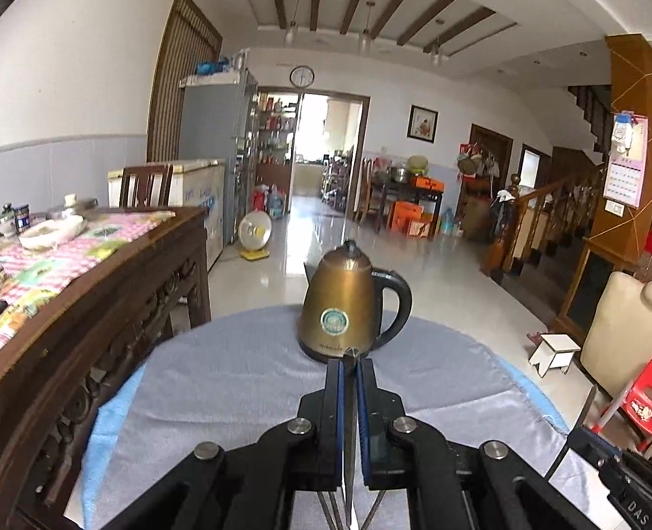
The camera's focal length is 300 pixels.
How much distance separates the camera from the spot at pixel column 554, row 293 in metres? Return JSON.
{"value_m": 2.19}

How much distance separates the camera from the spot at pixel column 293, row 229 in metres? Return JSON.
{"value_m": 3.82}

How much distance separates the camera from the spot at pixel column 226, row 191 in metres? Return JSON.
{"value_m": 2.69}

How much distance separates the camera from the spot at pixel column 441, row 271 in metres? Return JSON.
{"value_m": 2.98}

